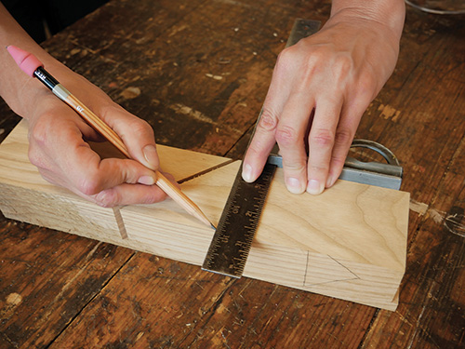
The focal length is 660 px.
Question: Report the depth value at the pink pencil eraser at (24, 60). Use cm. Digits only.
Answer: 42.4

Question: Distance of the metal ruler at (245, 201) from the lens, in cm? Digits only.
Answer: 45.1

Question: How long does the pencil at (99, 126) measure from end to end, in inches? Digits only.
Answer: 7.0

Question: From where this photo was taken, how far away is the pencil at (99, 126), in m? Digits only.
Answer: 0.427

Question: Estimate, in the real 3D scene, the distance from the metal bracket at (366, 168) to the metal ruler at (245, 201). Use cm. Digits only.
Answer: 8.9

